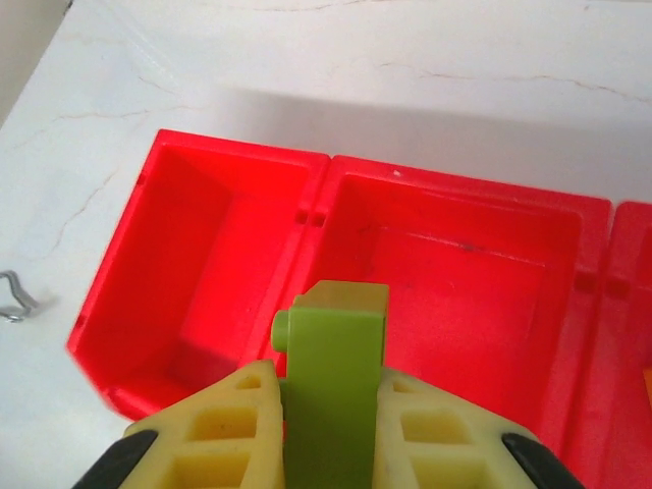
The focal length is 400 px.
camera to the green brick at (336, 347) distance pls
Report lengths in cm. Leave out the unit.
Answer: 7.7
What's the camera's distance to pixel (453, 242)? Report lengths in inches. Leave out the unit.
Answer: 9.5
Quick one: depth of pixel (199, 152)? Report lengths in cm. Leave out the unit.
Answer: 23.6
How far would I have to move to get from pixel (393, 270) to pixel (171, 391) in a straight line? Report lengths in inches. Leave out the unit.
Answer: 6.4
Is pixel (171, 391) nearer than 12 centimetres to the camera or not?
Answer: No
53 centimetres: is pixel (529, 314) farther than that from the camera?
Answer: No
